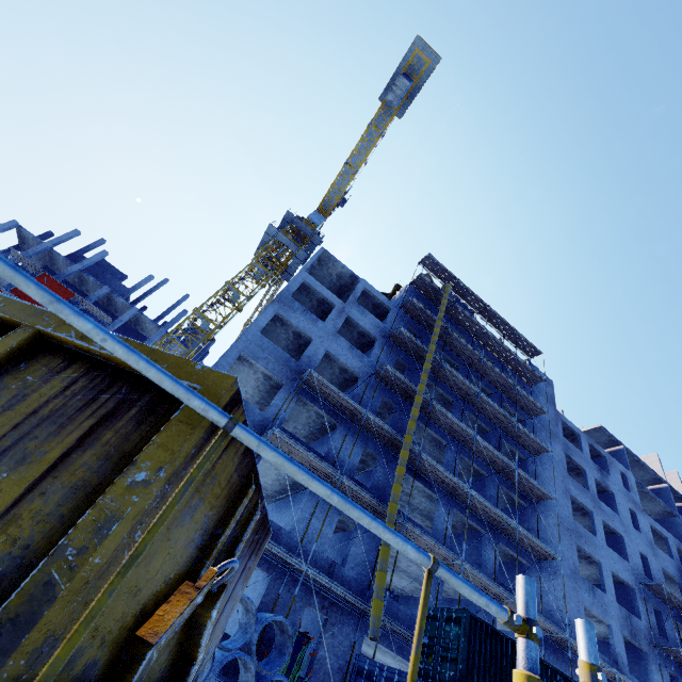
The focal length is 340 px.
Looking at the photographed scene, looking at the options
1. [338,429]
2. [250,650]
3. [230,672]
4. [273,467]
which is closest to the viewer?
[250,650]

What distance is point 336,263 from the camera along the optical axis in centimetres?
2791

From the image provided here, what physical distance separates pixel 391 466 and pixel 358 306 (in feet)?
38.6

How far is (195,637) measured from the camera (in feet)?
5.50

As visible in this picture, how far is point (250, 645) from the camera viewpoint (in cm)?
914

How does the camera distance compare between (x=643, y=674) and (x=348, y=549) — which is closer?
(x=348, y=549)

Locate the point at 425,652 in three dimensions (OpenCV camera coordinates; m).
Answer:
(3.19, 11.73, 12.83)

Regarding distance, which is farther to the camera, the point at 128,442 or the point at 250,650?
the point at 250,650

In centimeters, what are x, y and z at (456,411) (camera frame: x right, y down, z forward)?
(882, 540, 2600)

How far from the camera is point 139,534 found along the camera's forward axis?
109 cm

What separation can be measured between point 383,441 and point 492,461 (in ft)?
34.1

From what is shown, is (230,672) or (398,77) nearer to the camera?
(230,672)

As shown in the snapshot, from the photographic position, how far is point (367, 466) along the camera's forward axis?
74.5ft

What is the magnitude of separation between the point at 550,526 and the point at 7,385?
32.1m

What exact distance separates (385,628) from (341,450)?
8.00 meters

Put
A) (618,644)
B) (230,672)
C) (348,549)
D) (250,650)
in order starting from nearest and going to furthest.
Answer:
(250,650) < (230,672) < (348,549) < (618,644)

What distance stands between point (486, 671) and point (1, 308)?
658 inches

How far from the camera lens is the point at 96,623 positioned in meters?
1.02

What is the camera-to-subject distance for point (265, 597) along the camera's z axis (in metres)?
13.8

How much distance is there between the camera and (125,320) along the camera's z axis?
40.5 meters

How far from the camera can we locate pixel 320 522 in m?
16.4

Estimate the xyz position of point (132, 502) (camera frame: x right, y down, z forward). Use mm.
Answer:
(-626, 485, 1025)

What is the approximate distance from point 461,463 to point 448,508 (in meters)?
5.25
